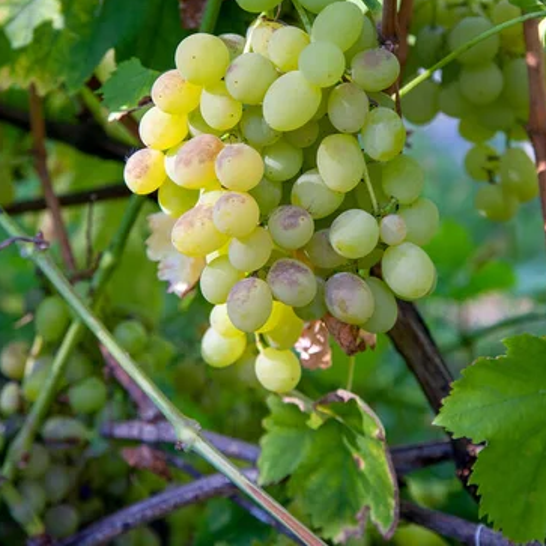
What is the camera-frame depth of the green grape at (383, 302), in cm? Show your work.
Edge pixels: (378, 278), (374, 334)
Real size across the view ≈ 2.1 cm
Size in pixels = √((378 − 374)² + (334 − 278)²) = 56 px
Focal length ≈ 2090 px
Distance = focal length × real size / size in pixels = 2090 × 2.1 / 56 = 78.4 cm
